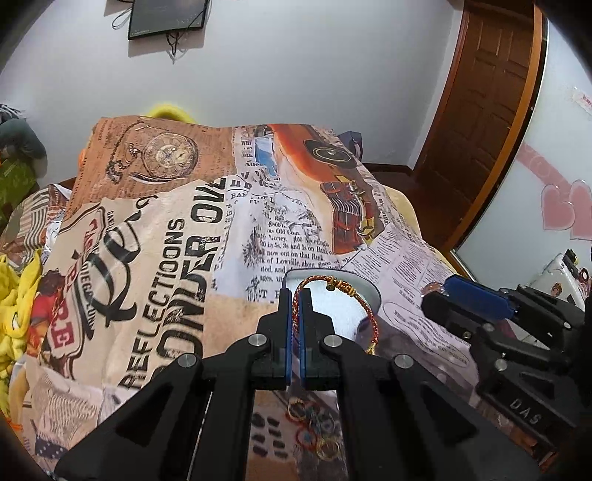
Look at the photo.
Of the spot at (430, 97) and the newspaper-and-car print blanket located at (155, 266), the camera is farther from the spot at (430, 97).
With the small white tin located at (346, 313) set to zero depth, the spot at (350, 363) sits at -0.14 m.
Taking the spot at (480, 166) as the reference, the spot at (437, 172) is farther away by 0.42 m.
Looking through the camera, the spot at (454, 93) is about 1.26 m away.
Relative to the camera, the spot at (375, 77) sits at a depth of 1.24 m.
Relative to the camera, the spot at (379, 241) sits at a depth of 0.32 m.
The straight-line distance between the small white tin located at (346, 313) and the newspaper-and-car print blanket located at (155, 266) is 0.21 m.
